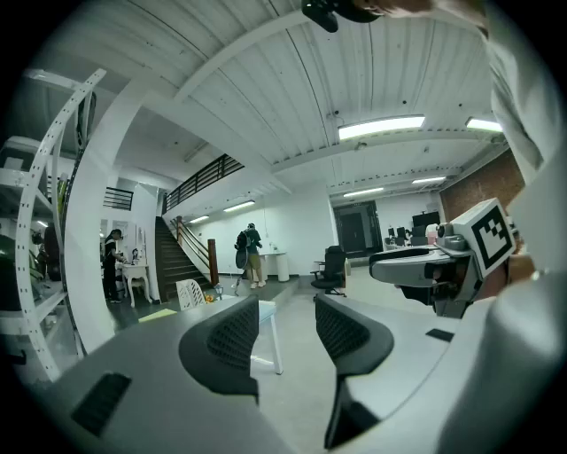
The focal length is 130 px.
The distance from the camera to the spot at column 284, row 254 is 3.37 m.
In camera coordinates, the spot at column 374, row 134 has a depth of 1.77 m.
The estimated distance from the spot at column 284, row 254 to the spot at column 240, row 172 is 2.30 m.
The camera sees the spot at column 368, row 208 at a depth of 5.31 m.
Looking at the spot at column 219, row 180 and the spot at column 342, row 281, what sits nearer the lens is the spot at column 342, row 281.
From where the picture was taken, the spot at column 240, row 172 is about 2.98 m away.
